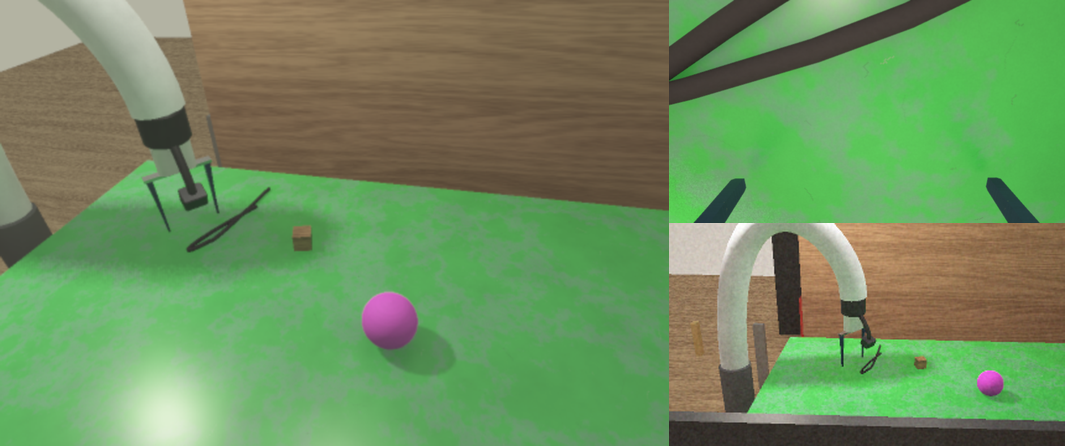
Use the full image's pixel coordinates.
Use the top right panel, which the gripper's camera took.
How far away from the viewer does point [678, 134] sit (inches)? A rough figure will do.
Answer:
3
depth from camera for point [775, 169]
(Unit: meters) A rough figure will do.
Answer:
0.09
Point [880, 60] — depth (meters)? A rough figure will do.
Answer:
0.08
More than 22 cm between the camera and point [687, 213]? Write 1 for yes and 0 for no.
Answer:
0
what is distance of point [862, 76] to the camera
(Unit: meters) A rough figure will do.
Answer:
0.08
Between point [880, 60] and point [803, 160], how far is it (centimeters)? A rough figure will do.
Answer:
4
